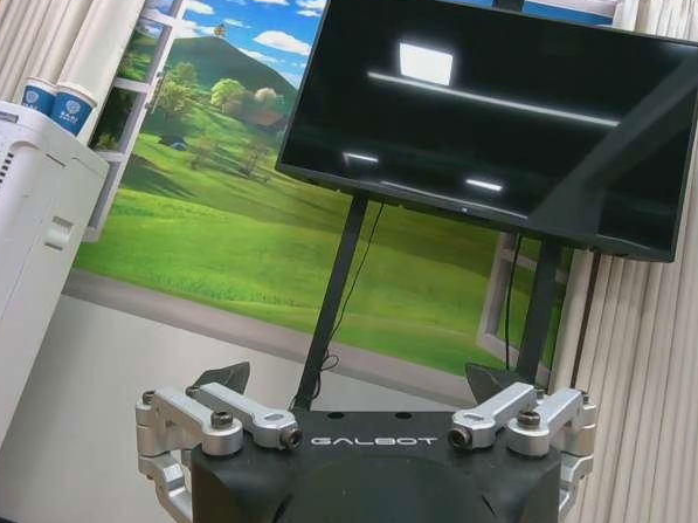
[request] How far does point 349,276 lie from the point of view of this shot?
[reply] 1315 mm
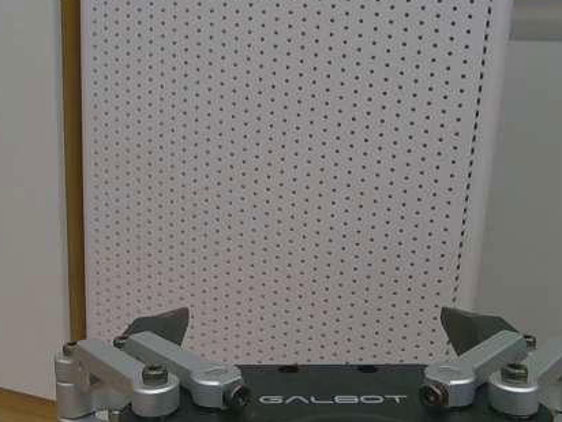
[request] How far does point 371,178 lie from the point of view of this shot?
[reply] 637 mm
